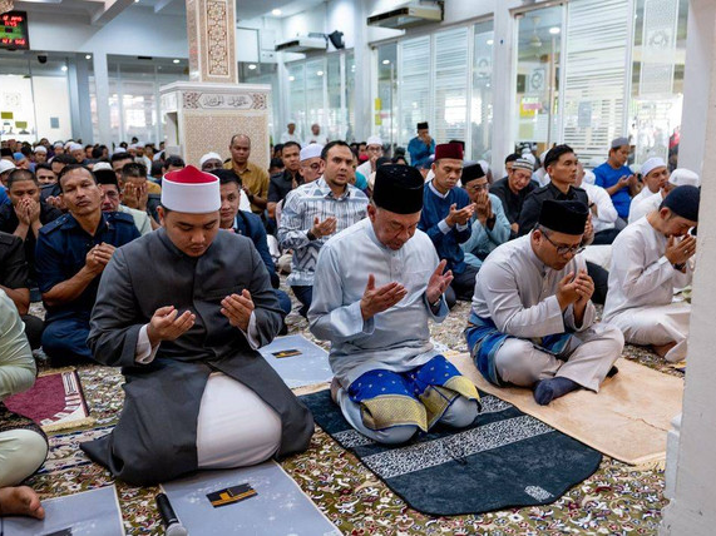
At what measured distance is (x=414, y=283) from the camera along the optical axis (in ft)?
9.05

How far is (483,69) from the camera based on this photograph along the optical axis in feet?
31.6

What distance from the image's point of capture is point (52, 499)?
6.99 feet

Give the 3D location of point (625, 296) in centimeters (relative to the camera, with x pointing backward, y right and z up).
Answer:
(-368, 144, -15)

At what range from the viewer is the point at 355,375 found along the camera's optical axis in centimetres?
265

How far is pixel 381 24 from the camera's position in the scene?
10.4 metres

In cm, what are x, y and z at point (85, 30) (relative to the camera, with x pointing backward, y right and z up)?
(-1277, -517, 451)

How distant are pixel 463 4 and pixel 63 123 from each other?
404 inches

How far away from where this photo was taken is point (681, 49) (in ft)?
23.2

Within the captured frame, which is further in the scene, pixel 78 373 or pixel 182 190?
pixel 78 373

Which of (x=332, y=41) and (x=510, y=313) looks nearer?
(x=510, y=313)

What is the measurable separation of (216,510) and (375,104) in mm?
10447

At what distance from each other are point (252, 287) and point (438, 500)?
3.29 ft

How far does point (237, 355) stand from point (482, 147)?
798 cm

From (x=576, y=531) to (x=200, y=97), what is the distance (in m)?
6.77

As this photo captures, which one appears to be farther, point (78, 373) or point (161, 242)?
point (78, 373)

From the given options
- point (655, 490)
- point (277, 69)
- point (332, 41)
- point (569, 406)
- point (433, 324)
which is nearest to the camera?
point (655, 490)

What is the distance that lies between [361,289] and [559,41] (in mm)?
6802

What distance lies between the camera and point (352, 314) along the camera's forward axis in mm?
2541

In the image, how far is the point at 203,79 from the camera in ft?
25.9

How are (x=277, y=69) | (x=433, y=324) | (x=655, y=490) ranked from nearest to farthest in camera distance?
(x=655, y=490) → (x=433, y=324) → (x=277, y=69)

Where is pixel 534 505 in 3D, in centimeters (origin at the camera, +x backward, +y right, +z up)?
(-209, 54, -73)

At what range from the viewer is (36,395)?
3.06 m
